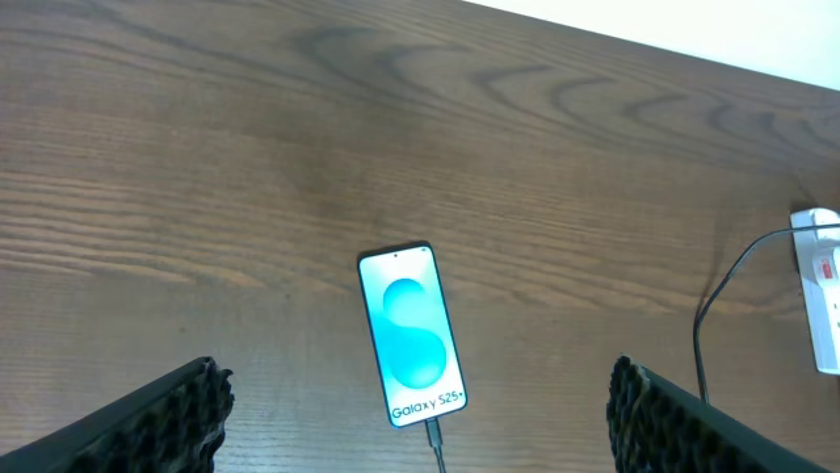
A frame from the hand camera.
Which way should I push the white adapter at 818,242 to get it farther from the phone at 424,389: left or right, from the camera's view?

right

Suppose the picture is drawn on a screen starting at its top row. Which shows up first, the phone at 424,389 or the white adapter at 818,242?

the white adapter

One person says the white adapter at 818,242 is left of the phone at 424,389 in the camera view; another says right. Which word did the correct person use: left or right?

right

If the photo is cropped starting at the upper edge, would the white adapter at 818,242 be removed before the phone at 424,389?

yes

